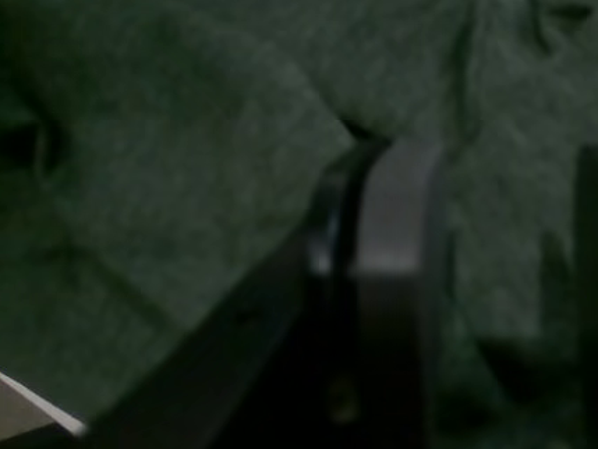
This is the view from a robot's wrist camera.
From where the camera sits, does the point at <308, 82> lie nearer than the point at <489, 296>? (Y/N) N.
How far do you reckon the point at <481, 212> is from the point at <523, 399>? Approximately 40 millimeters.
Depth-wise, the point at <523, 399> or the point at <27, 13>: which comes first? The point at <523, 399>.
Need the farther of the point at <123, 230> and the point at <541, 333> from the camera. The point at <123, 230>.
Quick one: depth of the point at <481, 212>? Approximately 155 millimeters.
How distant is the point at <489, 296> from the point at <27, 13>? Approximately 126 millimeters.
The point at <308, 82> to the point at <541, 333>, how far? Approximately 76 millimeters.
